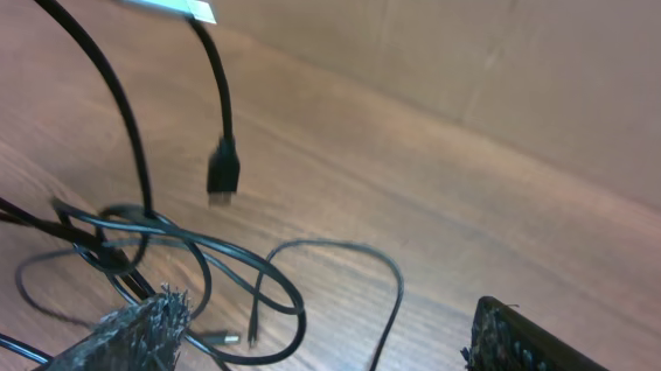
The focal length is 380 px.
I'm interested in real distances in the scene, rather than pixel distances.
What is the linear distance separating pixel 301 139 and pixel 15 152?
1.242 ft

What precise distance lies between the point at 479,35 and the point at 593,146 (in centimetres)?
20.2

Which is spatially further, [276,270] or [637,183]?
[637,183]

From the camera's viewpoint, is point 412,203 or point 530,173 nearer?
point 412,203

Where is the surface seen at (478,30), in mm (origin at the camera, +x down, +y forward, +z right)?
(-186, 449, 178)

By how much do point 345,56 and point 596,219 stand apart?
0.41 meters

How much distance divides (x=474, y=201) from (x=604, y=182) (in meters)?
0.18

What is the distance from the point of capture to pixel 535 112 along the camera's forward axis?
48.2 cm

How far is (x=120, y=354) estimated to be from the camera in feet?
0.23

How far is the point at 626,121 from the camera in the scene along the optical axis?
16.93 inches

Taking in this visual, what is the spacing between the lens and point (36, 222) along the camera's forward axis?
1.439 feet

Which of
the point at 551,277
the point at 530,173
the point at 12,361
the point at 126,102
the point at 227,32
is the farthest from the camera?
the point at 227,32

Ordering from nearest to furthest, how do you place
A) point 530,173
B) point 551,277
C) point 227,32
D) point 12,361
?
point 12,361, point 551,277, point 530,173, point 227,32

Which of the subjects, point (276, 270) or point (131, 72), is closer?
point (276, 270)

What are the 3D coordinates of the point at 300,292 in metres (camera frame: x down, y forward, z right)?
(0.112, 0.403, -0.032)

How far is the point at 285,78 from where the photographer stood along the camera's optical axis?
595mm

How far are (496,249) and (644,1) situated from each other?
282mm

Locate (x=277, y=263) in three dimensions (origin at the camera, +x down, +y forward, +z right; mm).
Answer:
(85, 421, -59)

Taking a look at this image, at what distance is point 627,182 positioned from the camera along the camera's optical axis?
0.48 meters

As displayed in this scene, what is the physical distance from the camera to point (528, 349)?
0.07 m

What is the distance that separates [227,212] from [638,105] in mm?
480

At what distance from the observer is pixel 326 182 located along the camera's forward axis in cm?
48.4

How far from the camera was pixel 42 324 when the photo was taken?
14.80 inches
